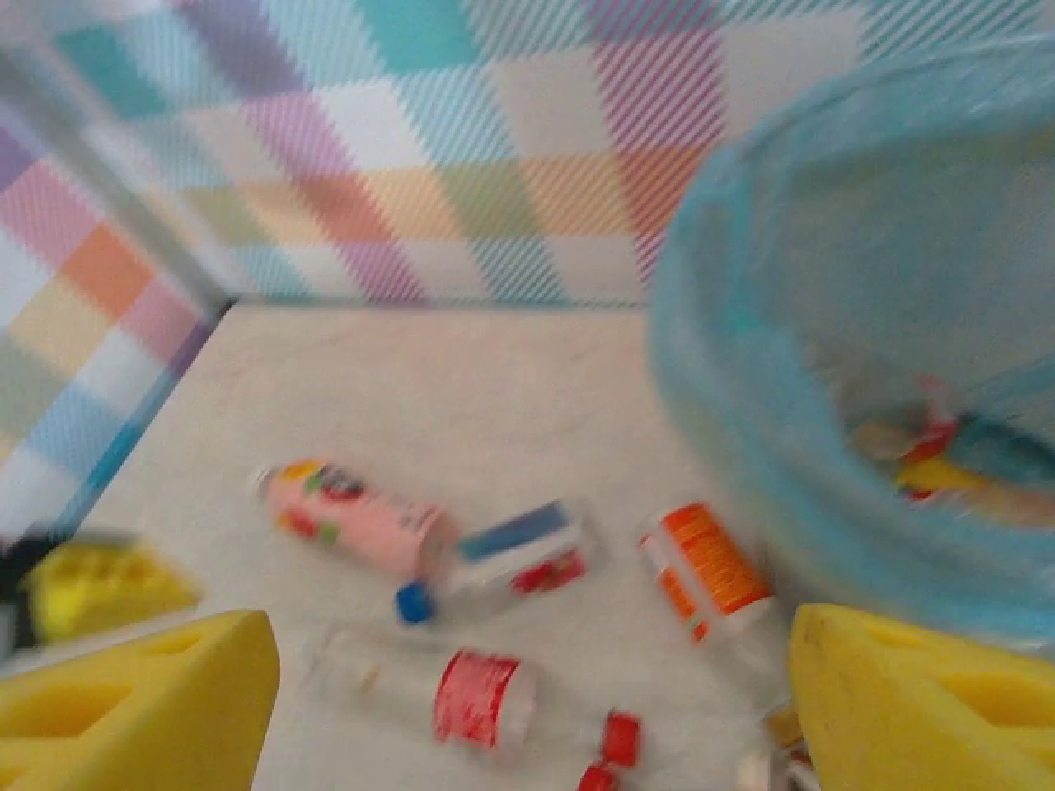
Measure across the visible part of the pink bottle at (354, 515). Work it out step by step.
Physical span ~ 5.3 cm
Endpoints: (340, 549), (366, 488)
Apparent span = sqrt((366 - 340)**2 + (549 - 488)**2) = 66 px
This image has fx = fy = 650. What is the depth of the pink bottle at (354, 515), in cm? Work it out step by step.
Distance from the camera = focal length * physical span / apparent span = 650 * 5.3 / 66 = 52.2 cm
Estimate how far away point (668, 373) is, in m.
0.24
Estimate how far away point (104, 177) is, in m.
0.74
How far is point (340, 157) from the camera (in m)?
0.62
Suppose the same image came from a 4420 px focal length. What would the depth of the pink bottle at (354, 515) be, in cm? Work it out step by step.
Distance from the camera = focal length * physical span / apparent span = 4420 * 5.3 / 66 = 354.9 cm
